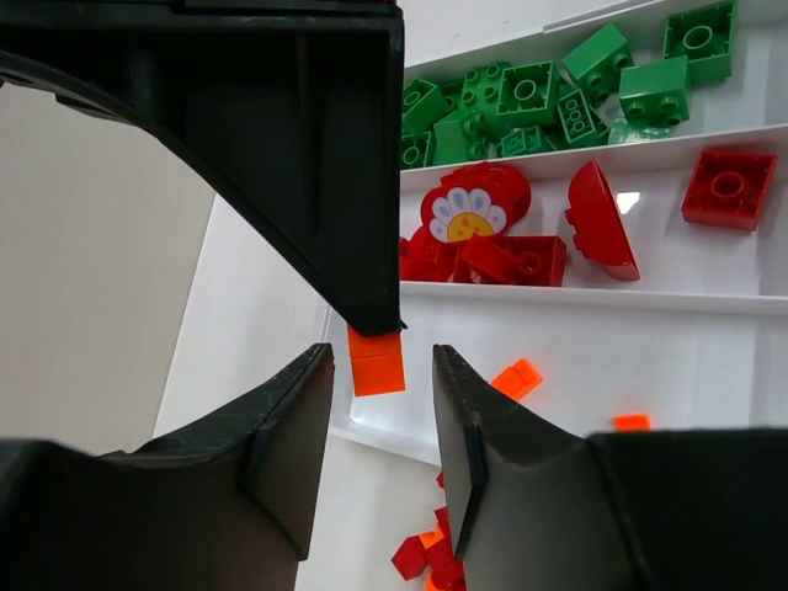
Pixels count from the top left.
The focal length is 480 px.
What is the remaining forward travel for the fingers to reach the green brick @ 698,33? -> Still 0.189 m.
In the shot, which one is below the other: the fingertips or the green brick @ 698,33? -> The fingertips appear below the green brick @ 698,33 in the shot.
